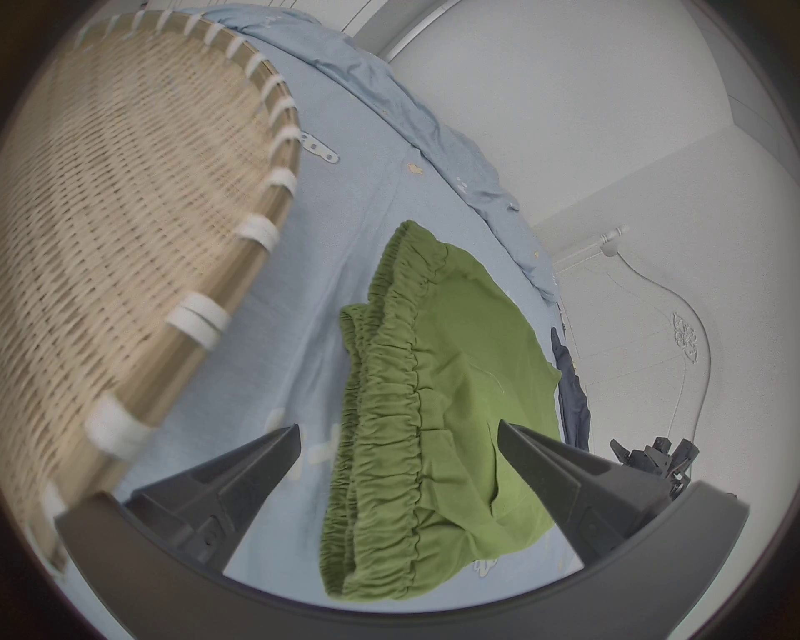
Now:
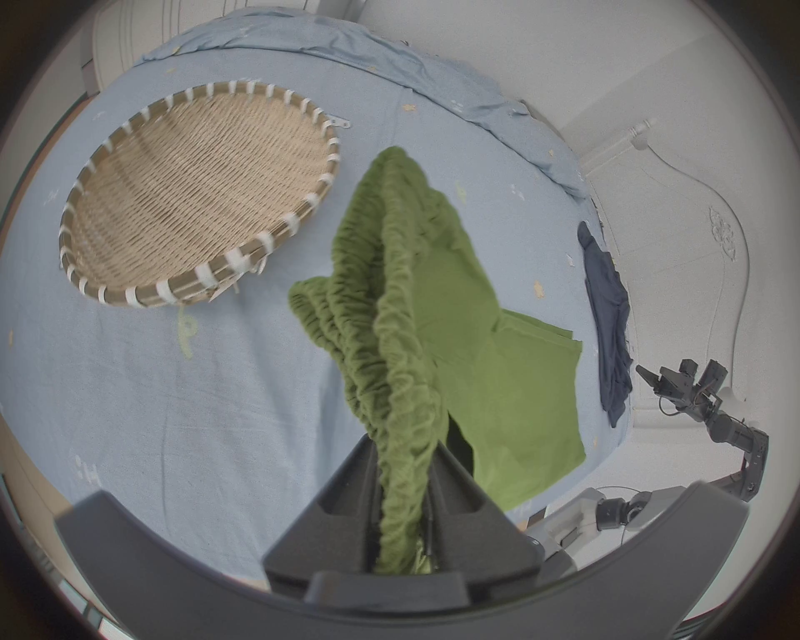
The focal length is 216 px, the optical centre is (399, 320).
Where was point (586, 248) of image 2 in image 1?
[559, 359]
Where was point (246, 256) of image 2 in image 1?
moved
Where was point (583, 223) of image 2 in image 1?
[553, 329]
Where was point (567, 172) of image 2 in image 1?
[546, 275]
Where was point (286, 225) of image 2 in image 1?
moved
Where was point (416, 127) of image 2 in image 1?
[420, 195]
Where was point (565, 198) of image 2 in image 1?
[540, 303]
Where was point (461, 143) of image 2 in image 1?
[464, 229]
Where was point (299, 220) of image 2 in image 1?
moved
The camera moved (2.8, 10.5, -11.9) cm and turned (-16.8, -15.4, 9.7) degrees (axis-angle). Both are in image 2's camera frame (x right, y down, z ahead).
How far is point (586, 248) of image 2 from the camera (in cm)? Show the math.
In image 1: (559, 359)
Lens distortion: too large to triangulate
Estimated depth ≈ 53.0 cm
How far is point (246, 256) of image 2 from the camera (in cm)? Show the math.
In image 1: it moved, so can't triangulate
Estimated depth ≈ 11.7 cm
